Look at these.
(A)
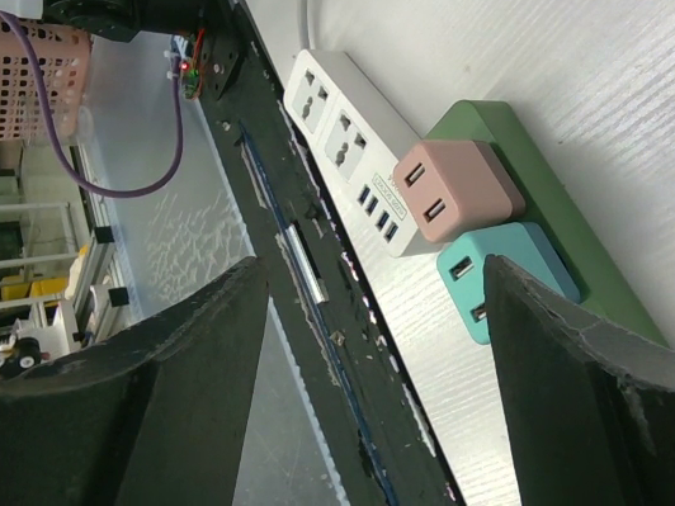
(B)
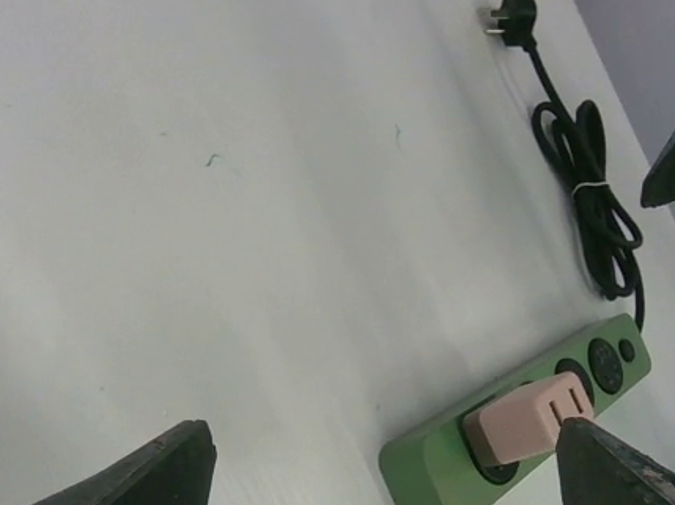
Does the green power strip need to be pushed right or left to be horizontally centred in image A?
Left
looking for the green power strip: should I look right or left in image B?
Right
